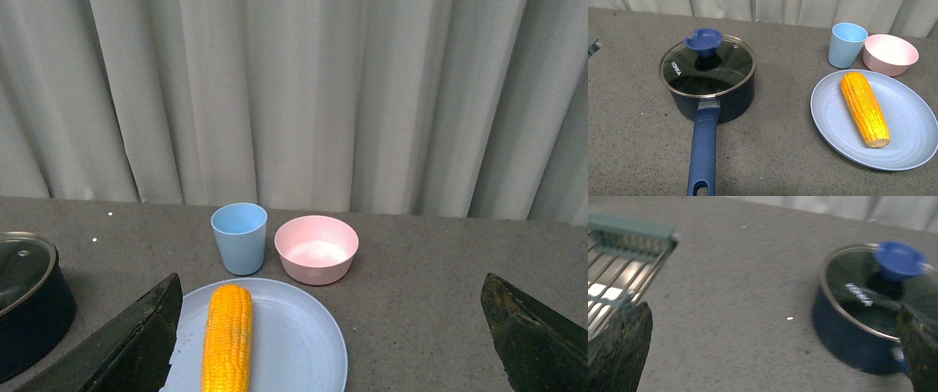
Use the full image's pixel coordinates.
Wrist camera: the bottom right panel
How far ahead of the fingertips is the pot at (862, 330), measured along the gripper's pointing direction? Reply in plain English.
Along where the gripper points, the separation between its tips and the pot at (862, 330) is 16.2 cm.
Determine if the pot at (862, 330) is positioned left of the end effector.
No
